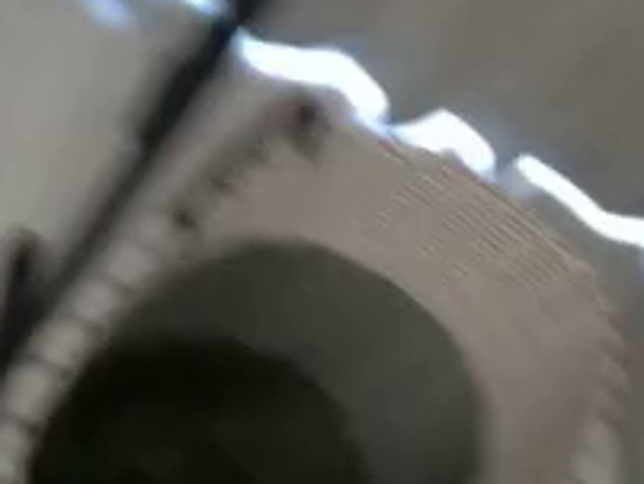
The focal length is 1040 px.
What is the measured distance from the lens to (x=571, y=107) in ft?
5.014

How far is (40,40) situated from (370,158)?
2.110ft

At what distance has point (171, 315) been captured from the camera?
0.929 m

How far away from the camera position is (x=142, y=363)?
0.991 meters

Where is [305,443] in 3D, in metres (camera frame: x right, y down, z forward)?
(-0.019, 0.205, 1.048)

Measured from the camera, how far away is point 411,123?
5.131ft

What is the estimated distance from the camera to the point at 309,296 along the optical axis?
94.6 centimetres

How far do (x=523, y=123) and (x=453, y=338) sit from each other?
682 mm

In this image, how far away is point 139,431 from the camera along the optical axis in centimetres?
105.0

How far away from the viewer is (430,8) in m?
1.438

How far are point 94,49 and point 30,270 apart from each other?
0.360 metres

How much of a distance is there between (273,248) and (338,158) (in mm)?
126

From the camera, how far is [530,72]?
1.492 metres

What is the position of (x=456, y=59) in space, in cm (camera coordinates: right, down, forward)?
(18.4, -25.5, 148.9)

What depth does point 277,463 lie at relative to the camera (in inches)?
41.78

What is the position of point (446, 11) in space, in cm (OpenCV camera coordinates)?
(16.4, -31.1, 143.7)

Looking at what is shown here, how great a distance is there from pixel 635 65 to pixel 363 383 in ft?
2.294

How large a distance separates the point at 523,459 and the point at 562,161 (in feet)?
2.851
